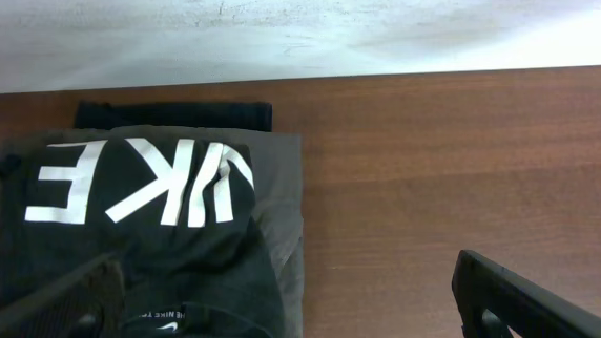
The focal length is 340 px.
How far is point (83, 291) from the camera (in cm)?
7.7
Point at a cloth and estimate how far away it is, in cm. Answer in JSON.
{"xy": [190, 113], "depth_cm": 43.2}
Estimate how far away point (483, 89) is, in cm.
47.9
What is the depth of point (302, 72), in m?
0.459
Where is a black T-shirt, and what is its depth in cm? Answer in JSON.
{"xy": [144, 197], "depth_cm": 28.5}
